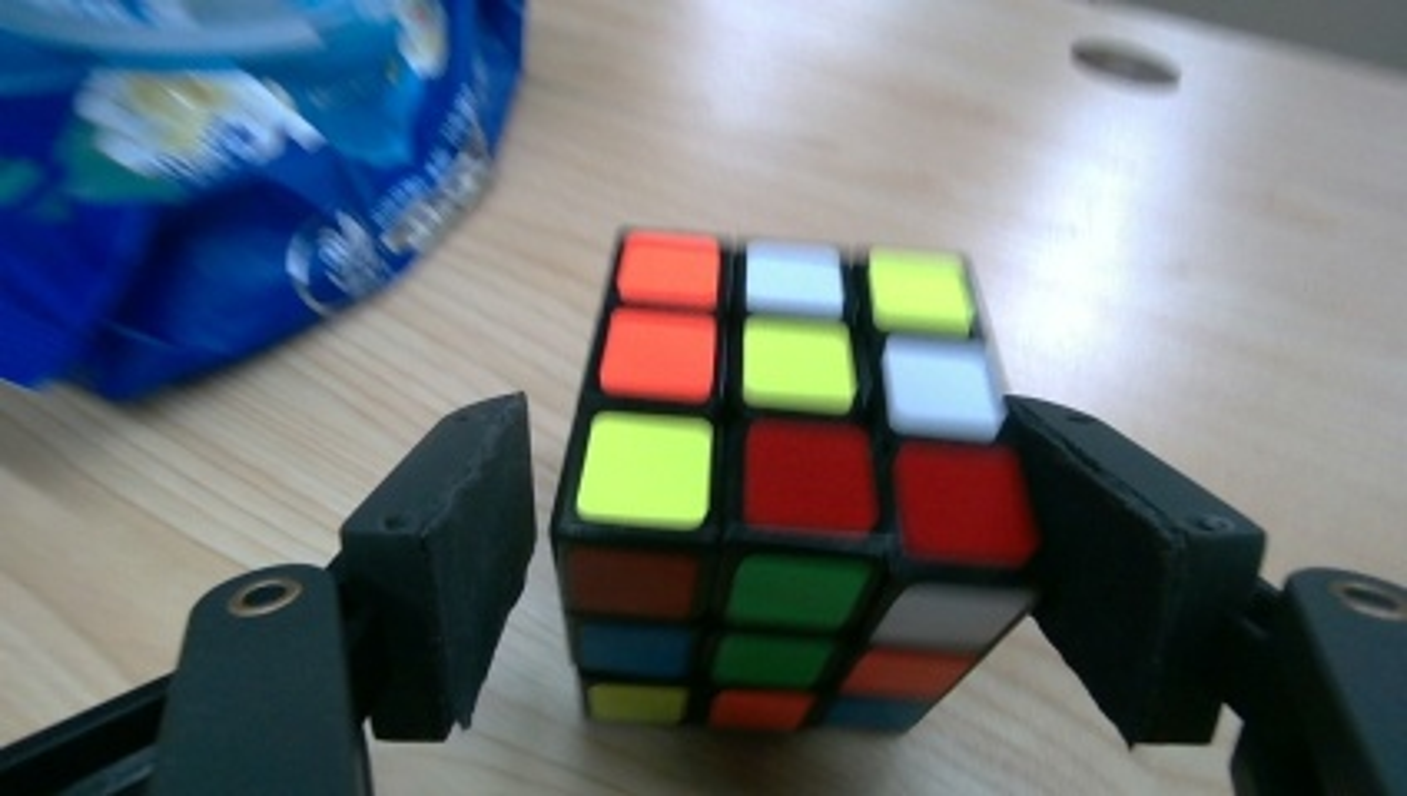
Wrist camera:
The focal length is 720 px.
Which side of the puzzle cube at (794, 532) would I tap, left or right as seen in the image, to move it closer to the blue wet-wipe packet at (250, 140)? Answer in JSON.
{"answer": "right"}
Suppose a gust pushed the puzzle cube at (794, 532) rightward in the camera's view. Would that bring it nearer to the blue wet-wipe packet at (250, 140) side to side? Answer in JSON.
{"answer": "no"}
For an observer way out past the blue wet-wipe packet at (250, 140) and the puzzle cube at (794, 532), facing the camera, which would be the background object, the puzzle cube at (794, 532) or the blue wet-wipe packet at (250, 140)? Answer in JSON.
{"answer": "the puzzle cube"}
